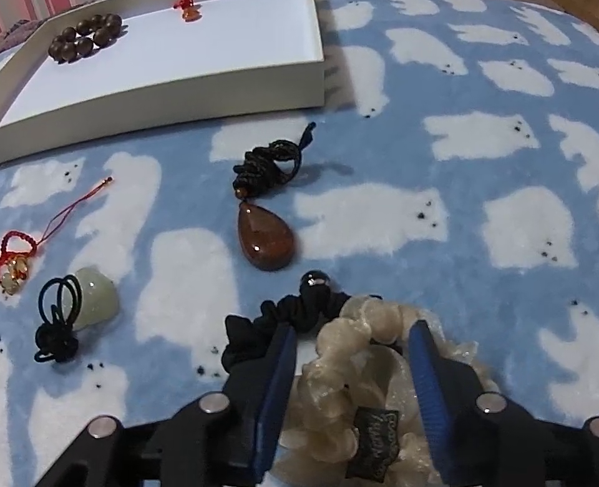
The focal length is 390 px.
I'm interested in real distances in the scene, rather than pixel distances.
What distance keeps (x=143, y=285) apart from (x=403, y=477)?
0.14m

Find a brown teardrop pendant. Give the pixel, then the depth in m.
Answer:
(266, 236), 0.175 m

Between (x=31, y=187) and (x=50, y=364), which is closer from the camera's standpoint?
(x=50, y=364)

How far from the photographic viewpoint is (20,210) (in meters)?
0.21

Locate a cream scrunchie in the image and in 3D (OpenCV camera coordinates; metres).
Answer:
[381, 408], at (0.025, 0.054, 0.115)

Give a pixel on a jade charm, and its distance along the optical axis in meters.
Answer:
(97, 298), 0.170 meters

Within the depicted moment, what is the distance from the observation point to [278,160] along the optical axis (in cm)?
19.6

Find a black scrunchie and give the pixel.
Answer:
(287,314)

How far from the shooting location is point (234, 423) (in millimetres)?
72

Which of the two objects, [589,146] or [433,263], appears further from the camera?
[589,146]

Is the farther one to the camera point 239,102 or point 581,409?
point 239,102

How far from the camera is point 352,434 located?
10.5 cm

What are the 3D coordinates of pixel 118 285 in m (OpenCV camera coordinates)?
(-0.090, 0.021, 0.175)

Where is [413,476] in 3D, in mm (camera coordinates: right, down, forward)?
(35, 77, 105)

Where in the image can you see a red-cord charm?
[16,258]

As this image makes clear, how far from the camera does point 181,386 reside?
0.15 metres

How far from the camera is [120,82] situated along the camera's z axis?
27.9cm

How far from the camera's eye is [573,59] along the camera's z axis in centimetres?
26.3

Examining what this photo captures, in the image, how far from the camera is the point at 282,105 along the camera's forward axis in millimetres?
230

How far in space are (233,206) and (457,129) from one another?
14.1cm

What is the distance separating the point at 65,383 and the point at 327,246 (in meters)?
0.14

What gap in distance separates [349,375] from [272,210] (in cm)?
10.4
